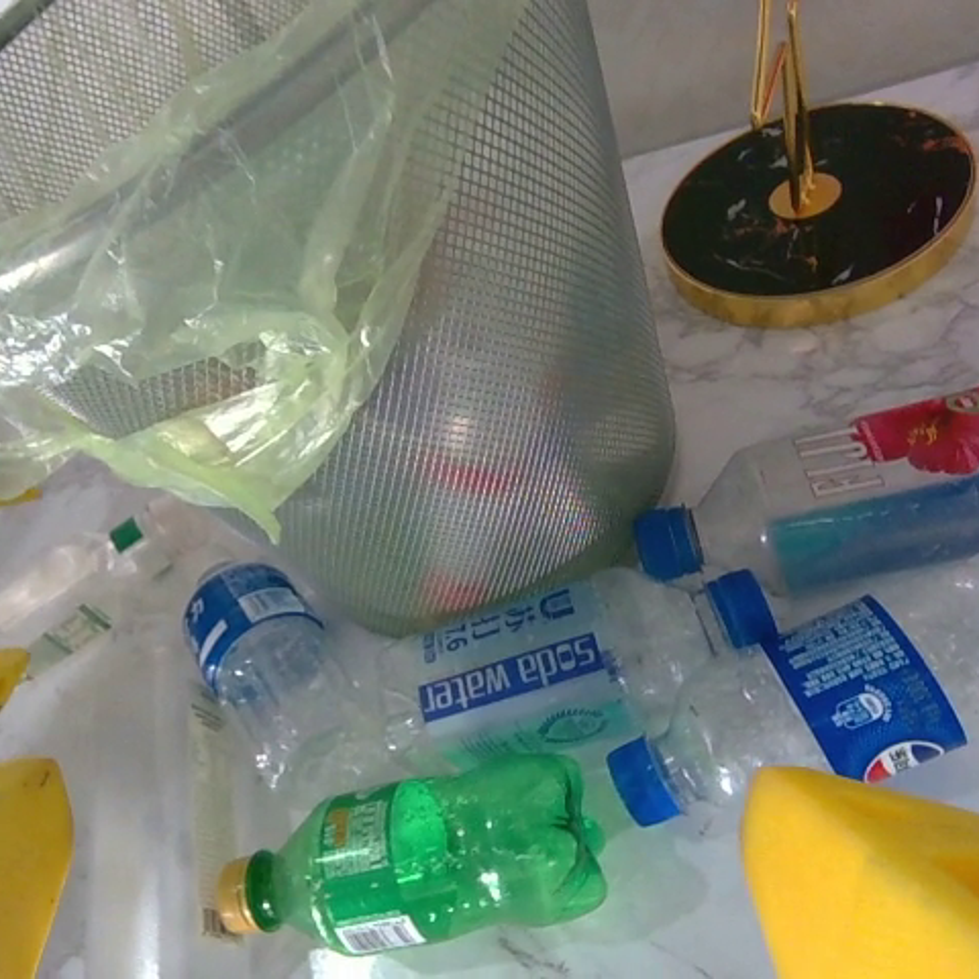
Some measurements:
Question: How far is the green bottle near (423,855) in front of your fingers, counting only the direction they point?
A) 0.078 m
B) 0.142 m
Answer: B) 0.142 m

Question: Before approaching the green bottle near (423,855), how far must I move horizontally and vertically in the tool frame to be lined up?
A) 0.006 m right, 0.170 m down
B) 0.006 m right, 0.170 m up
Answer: A) 0.006 m right, 0.170 m down

